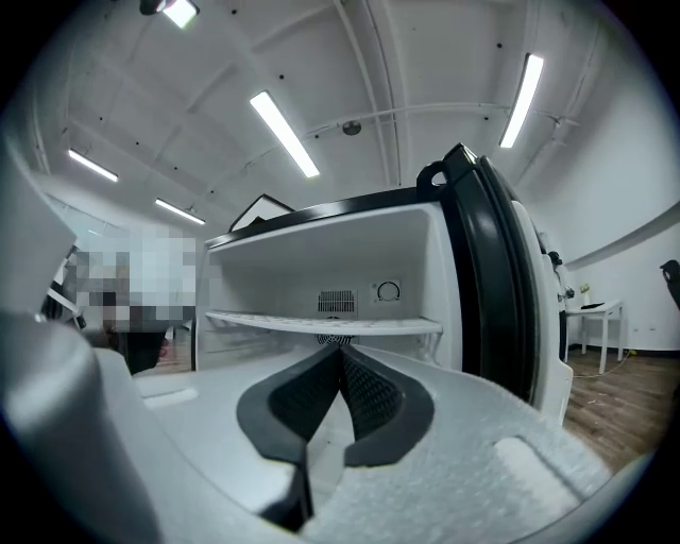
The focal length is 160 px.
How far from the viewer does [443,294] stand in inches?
4.77

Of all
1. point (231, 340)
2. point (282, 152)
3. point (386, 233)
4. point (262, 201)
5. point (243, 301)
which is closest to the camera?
point (386, 233)

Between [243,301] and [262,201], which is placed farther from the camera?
[243,301]

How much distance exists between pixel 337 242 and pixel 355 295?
171 mm

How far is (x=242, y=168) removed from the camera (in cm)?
238.5

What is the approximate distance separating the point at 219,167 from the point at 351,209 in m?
3.62

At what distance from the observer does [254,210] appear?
229 millimetres

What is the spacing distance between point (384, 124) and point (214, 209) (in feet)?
13.44

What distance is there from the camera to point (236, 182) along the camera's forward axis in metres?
2.66

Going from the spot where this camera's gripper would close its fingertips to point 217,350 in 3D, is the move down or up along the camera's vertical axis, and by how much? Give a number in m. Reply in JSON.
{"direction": "down", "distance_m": 0.104}

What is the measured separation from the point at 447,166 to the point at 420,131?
259.3cm

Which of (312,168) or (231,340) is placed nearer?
(231,340)

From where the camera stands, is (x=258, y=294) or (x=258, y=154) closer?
(x=258, y=294)

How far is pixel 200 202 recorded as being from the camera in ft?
9.86

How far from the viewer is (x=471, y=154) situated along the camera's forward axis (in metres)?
0.09

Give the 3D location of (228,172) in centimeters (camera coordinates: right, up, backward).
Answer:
(-213.7, 179.6, -245.6)

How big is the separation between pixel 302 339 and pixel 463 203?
0.38 metres

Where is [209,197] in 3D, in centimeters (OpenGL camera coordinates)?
(-300.3, 159.2, -292.2)

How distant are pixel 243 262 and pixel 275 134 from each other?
1744mm

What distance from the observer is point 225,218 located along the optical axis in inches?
138.07

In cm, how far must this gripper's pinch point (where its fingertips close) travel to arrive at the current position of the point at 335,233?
12.1

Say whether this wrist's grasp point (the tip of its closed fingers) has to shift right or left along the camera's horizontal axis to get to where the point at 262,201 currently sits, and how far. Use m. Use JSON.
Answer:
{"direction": "left", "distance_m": 0.112}

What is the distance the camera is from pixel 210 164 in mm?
2202

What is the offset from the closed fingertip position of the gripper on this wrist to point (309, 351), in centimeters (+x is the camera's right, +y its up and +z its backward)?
(-6.2, -13.6, -22.4)

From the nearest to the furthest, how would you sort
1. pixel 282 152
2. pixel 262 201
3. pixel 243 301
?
1. pixel 262 201
2. pixel 243 301
3. pixel 282 152

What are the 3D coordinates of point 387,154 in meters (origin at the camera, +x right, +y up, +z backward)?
(0.718, 1.719, -2.130)

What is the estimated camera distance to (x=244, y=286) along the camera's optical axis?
0.32 meters
